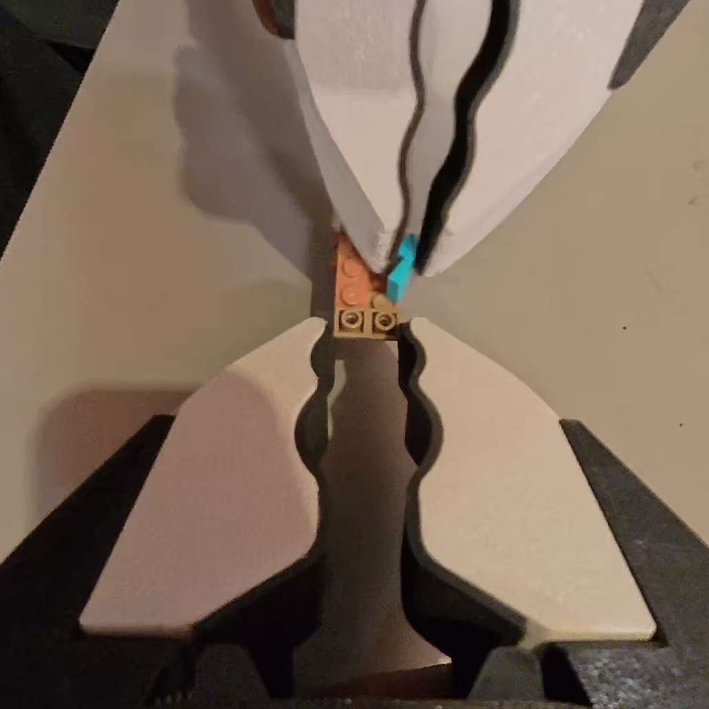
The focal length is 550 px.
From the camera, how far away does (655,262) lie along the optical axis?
202 mm

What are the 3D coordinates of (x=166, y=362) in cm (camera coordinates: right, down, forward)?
(-5.2, 0.3, 15.3)

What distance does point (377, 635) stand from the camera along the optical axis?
139 mm

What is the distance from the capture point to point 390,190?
4.62 inches

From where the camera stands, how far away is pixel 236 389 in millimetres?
101

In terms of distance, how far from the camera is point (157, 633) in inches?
2.45

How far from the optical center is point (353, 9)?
98 mm

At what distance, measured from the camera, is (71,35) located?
0.31m

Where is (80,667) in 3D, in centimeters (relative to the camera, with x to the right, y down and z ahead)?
(-2.9, 3.3, 5.9)

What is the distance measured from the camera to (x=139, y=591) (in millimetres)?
67

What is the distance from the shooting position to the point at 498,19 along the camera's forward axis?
10.6 centimetres
